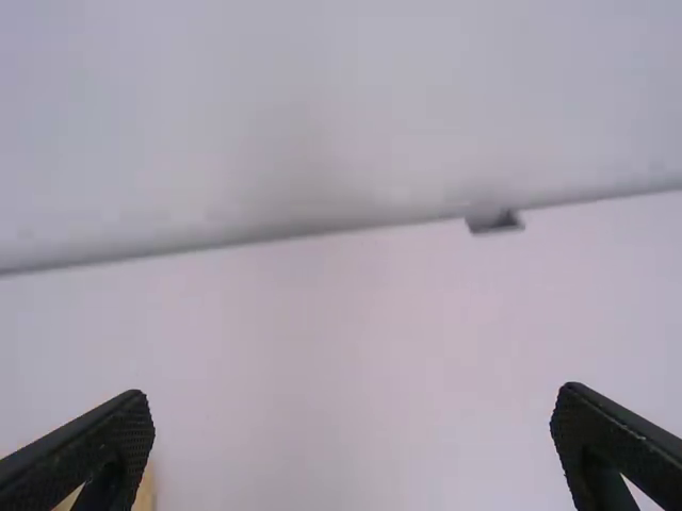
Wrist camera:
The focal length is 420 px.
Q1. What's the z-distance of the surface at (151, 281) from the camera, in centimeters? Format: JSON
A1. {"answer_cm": 44.4}

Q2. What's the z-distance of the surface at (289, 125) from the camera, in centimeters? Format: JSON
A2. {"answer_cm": 38.5}

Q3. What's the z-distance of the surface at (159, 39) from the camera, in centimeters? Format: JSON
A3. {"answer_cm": 31.2}

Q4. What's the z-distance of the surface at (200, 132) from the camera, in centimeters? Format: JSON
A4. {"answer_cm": 37.4}

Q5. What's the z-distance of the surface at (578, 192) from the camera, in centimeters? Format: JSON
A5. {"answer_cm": 52.6}

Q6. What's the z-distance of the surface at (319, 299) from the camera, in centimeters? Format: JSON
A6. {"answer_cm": 43.1}

